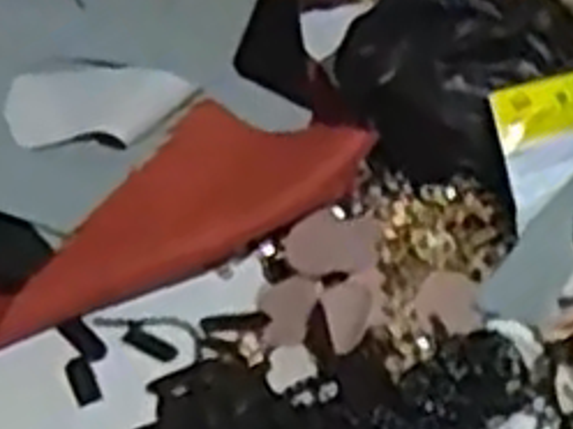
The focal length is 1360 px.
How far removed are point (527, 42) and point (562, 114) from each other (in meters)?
0.04

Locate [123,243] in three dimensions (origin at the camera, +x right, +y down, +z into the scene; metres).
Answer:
(-0.083, 0.015, 0.708)

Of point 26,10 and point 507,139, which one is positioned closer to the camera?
point 507,139

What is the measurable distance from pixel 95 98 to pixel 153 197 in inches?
2.67

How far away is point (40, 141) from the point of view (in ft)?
2.42

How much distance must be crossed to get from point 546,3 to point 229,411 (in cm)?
28.2

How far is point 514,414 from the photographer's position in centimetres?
66.5

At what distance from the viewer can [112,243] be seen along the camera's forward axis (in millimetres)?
707

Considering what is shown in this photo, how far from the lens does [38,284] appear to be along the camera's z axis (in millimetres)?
691

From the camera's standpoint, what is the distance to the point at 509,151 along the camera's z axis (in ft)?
2.25

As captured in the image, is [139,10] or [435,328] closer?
[435,328]

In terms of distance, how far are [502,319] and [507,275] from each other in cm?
2.3

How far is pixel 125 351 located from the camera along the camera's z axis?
2.278 ft

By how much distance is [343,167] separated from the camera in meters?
0.70

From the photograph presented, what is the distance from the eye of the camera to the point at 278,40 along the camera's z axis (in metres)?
0.79

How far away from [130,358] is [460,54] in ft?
0.76

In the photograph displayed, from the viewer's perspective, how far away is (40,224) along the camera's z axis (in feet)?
2.36

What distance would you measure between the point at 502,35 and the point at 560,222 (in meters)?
0.10

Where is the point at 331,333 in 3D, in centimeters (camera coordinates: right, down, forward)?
(2.3, 6.0, 68.5)

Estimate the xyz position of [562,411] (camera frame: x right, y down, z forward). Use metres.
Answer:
(0.137, 0.098, 0.668)
